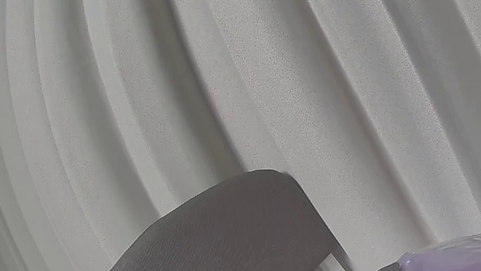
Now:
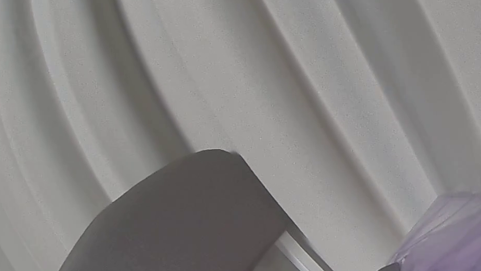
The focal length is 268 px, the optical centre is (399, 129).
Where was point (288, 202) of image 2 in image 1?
[337, 225]
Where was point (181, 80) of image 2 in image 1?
[239, 102]
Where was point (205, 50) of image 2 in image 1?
[267, 76]
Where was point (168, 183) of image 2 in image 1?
[222, 200]
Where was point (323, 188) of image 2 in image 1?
[373, 214]
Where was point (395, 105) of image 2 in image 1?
[452, 140]
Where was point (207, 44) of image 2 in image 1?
[269, 71]
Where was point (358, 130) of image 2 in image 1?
[410, 161]
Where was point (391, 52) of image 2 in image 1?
[450, 88]
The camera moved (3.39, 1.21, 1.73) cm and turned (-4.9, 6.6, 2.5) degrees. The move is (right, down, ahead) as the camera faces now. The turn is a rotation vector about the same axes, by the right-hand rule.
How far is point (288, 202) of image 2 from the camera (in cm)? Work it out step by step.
Match in image 1: (337, 225)
Lens distortion: too large to triangulate
Depth by eye ≈ 41.5 cm
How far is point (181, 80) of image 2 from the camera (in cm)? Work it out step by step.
Match in image 1: (239, 102)
Lens distortion: too large to triangulate
Depth by eye ≈ 35.5 cm
